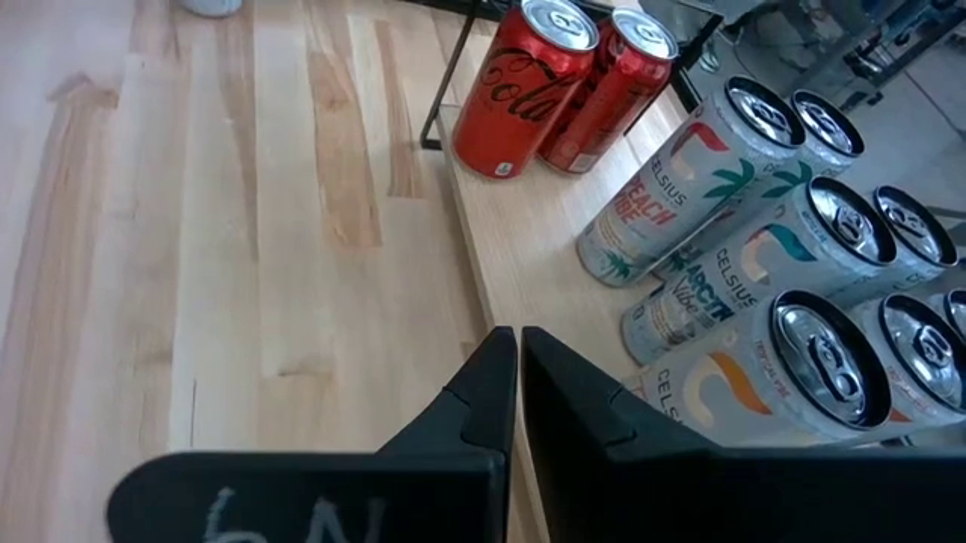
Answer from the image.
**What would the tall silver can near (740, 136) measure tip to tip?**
16.1 cm

